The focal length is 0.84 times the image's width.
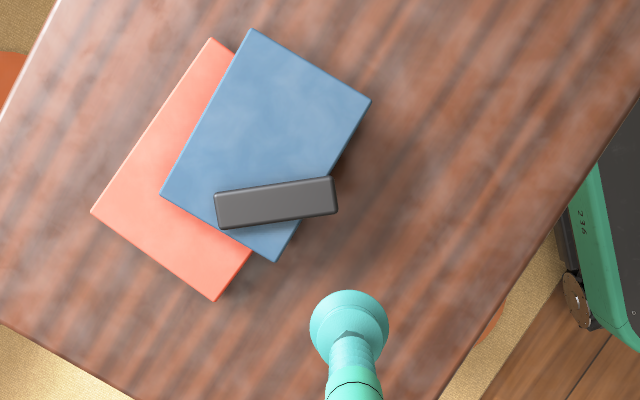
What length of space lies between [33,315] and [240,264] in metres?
0.295

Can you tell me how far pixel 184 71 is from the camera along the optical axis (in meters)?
0.668

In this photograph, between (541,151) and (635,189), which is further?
(635,189)

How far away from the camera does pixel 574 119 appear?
2.165ft

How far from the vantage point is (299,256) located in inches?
27.28

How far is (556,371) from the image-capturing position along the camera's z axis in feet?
4.017

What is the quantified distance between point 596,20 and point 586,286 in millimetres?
567

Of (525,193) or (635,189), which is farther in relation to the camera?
(635,189)

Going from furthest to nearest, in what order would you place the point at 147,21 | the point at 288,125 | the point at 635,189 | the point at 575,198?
the point at 575,198, the point at 635,189, the point at 147,21, the point at 288,125

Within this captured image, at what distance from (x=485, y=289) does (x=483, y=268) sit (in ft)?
0.091

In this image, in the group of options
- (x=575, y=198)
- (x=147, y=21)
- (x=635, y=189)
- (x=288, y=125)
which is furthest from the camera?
(x=575, y=198)

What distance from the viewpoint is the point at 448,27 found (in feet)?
2.136

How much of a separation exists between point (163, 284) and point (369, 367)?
572 millimetres

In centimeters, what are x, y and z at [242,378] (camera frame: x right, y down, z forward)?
(-10.2, 23.6, 71.6)

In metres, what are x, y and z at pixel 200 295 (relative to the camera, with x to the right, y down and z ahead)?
(-0.155, 0.124, 0.704)

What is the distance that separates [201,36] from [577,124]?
471 millimetres

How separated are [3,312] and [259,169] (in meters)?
0.405

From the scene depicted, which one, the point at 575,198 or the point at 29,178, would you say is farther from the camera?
the point at 575,198

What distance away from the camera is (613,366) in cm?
121.9

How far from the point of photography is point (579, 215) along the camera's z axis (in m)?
0.979

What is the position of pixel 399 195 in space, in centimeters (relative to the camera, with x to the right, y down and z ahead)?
(10.0, -0.6, 67.9)

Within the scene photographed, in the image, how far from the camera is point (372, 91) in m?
0.664

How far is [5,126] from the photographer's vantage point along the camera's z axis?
684mm
